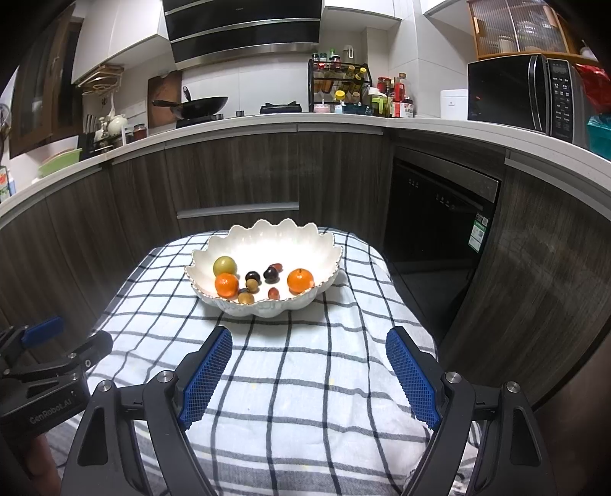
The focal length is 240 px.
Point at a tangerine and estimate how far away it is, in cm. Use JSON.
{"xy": [300, 279], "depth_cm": 39.3}
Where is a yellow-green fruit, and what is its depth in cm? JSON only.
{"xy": [223, 264], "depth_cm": 41.4}
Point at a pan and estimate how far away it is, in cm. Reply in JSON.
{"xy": [200, 107], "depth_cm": 89.2}
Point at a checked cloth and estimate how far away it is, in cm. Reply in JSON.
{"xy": [308, 410], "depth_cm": 23.1}
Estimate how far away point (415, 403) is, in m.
0.074
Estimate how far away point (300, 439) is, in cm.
19.9
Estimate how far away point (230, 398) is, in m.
0.241
